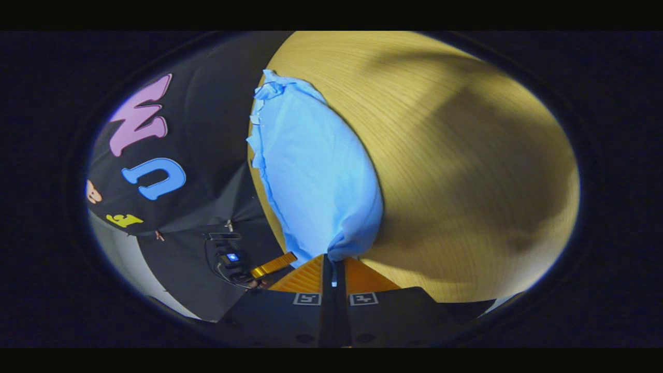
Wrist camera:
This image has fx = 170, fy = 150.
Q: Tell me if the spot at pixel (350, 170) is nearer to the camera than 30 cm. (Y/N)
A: Y
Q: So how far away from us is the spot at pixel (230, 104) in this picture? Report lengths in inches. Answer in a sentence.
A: The distance from the camera to the spot at pixel (230, 104) is 20.0 in.
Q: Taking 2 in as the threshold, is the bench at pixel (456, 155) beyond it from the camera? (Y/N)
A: Y
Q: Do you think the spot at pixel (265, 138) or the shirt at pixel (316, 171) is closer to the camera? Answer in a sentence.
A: Between the spot at pixel (265, 138) and the shirt at pixel (316, 171), the lens is nearest to the shirt at pixel (316, 171).
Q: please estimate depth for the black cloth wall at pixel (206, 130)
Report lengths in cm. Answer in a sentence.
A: The camera is separated from the black cloth wall at pixel (206, 130) by 50.9 cm.
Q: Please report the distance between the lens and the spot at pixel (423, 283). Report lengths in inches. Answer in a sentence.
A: Seen from the camera, the spot at pixel (423, 283) lies at a depth of 4.4 in.
